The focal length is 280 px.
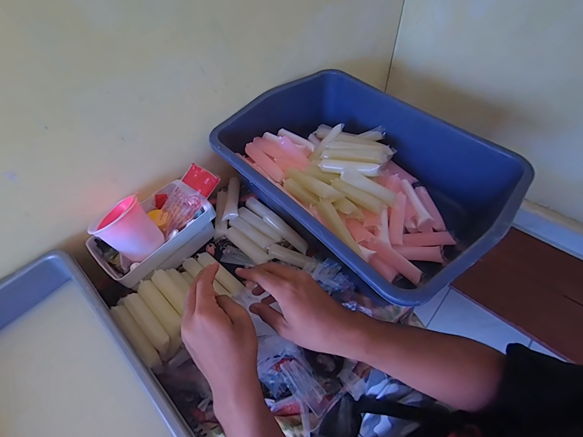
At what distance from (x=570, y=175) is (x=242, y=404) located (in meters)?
1.01

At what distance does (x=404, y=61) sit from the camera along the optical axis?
0.88 m

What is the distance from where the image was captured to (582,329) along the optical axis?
779mm

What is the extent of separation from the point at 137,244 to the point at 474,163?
23.52 inches

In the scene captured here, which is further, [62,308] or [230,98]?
[230,98]

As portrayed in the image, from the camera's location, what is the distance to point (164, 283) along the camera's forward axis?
47.0cm

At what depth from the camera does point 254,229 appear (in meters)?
0.56

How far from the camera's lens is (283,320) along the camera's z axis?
0.35m

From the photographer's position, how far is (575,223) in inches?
35.20

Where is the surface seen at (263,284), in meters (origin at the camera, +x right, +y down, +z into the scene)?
(-0.036, 0.084, 0.365)

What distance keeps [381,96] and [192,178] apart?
1.391ft

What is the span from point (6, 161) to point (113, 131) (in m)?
0.13

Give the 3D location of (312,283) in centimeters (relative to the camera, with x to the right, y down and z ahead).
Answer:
(2.6, 8.2, 35.9)

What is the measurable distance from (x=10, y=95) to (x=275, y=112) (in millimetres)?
429

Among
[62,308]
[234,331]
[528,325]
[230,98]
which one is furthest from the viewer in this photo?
[528,325]

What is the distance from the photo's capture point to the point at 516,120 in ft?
2.43

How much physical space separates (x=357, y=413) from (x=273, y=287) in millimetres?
401

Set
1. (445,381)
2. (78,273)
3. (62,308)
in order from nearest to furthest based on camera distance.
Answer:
(445,381)
(78,273)
(62,308)

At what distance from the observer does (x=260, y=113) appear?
61.2 centimetres

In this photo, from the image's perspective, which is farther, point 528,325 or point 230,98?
point 528,325

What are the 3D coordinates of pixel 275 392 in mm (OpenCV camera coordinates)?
(-23, 248, 408)

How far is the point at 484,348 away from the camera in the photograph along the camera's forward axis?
0.38 m

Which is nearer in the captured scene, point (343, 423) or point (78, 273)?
point (78, 273)
